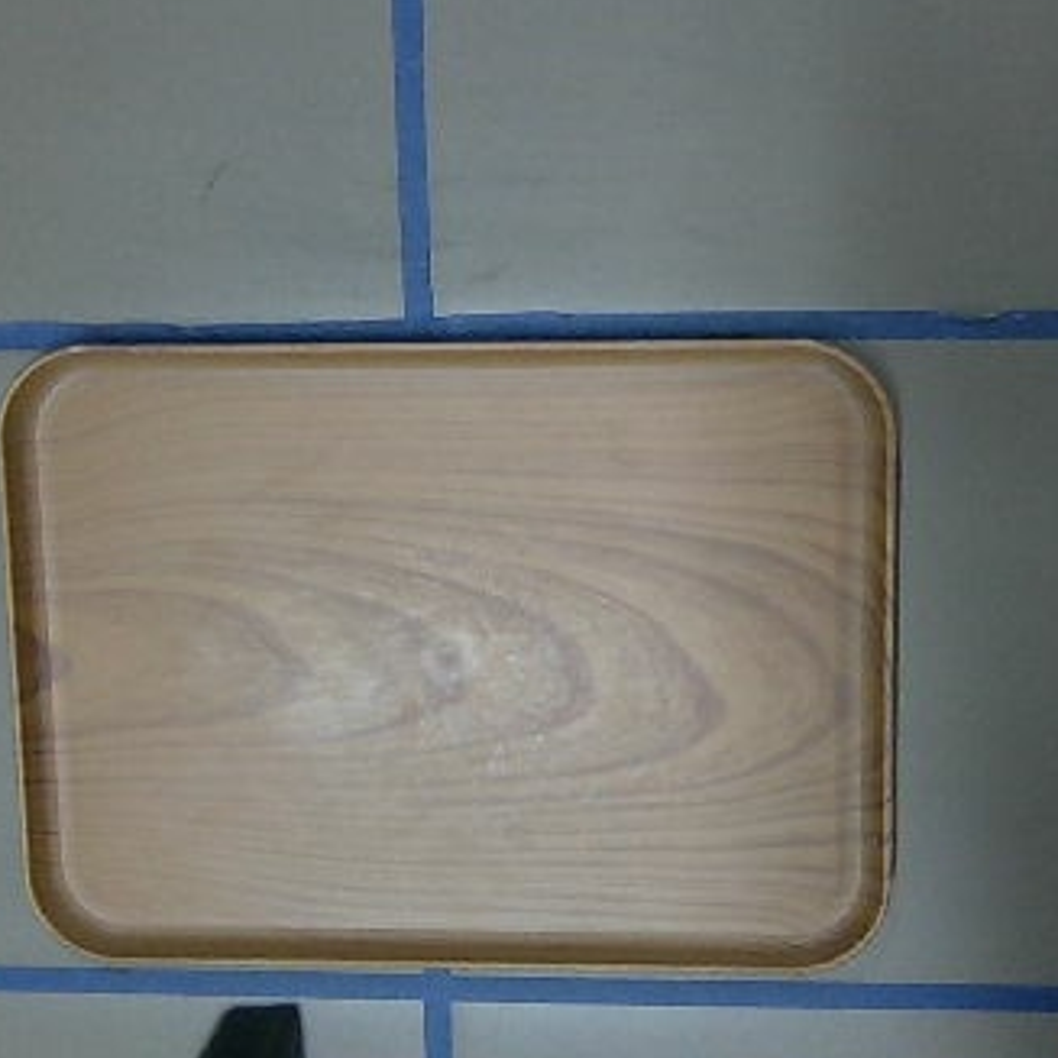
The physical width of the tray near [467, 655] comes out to 22.4cm.
